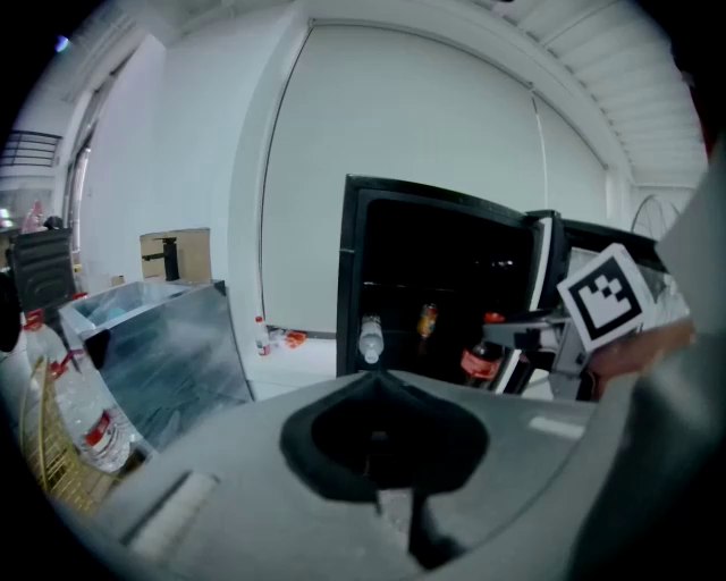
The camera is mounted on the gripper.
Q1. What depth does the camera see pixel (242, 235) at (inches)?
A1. about 24.8 in

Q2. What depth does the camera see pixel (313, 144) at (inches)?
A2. about 25.5 in

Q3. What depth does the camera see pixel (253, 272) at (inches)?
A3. about 29.8 in

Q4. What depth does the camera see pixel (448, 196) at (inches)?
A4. about 9.6 in

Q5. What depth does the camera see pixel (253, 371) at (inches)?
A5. about 28.2 in

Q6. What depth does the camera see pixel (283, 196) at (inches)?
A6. about 27.7 in

